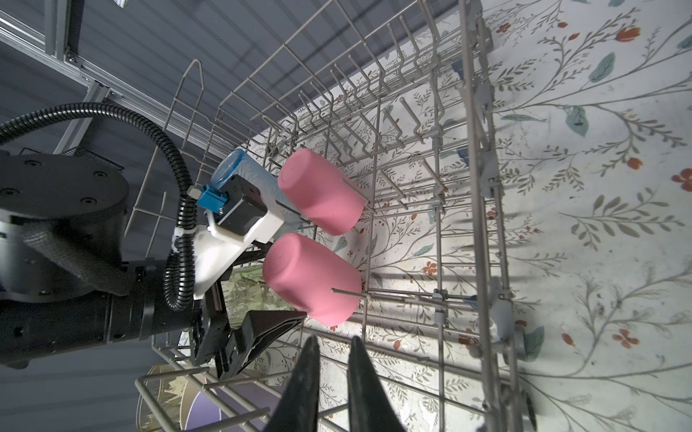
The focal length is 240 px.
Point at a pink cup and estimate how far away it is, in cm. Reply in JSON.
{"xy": [304, 269], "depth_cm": 24.4}
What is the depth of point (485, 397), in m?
0.106
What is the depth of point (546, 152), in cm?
25.1
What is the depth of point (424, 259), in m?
0.300
